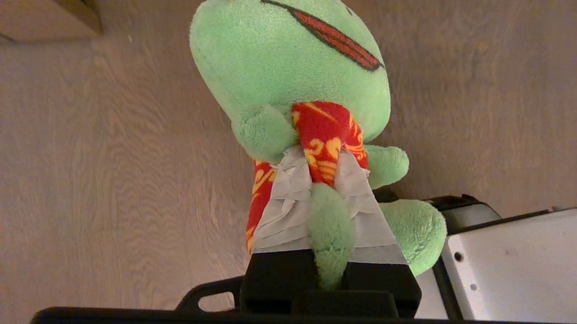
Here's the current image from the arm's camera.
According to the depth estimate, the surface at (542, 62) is 85.2 cm from the camera.
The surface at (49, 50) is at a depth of 55.2 cm.
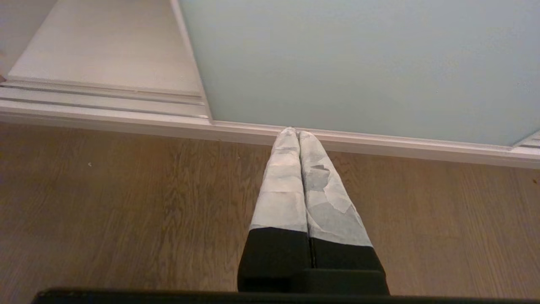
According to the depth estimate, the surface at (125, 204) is 67.0 cm from the camera.
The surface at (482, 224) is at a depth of 70.9 cm.
